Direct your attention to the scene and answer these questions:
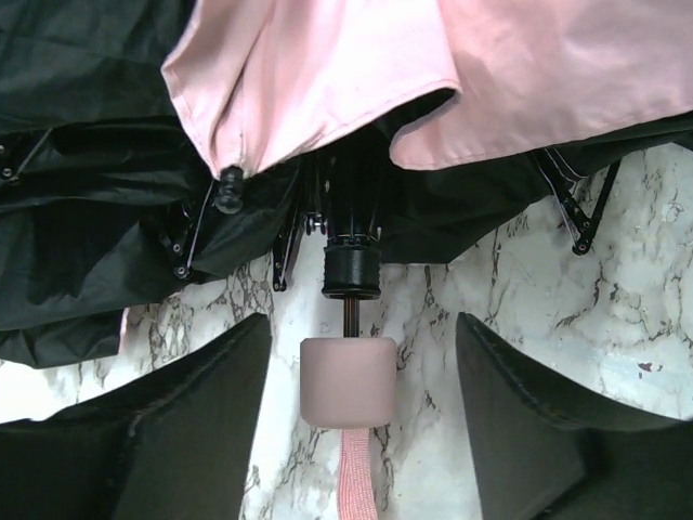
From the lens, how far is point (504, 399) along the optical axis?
0.090 metres

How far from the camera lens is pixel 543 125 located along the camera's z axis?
0.289 ft

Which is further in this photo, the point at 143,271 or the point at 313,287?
the point at 313,287

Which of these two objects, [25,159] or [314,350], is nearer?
[314,350]

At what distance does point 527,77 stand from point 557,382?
58 millimetres

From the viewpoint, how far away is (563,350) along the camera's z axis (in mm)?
178

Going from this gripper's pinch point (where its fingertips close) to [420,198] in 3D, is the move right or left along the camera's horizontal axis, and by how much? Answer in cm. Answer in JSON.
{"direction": "right", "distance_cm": 2.2}

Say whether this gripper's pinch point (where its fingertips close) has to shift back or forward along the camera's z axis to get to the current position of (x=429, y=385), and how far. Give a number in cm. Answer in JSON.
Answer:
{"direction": "forward", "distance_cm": 3.9}

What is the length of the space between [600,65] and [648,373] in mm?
143

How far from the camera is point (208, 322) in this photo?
211mm

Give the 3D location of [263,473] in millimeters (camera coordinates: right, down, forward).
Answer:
(-35, 90, 200)

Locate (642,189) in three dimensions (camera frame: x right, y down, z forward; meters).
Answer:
(0.118, -0.028, 0.177)

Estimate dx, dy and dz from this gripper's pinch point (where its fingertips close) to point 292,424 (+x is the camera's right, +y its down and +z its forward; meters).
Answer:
(-0.027, 0.049, 0.050)

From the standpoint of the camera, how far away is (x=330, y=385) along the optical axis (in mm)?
125

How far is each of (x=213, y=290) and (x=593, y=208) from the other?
0.164 meters

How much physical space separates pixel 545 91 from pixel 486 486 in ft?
0.284

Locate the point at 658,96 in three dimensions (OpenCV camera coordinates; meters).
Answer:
(0.051, -0.027, 0.073)

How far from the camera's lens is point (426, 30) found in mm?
79

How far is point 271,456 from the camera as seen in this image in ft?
0.655

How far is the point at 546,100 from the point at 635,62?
0.051ft

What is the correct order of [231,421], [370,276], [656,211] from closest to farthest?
[231,421]
[370,276]
[656,211]

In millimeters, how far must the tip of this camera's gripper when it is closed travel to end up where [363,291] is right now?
12

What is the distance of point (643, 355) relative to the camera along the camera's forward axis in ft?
0.563

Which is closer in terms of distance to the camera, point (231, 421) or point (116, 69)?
point (116, 69)

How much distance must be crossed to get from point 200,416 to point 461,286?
4.86 inches

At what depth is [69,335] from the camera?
19.2cm

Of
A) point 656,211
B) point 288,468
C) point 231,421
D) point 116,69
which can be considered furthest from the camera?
point 288,468
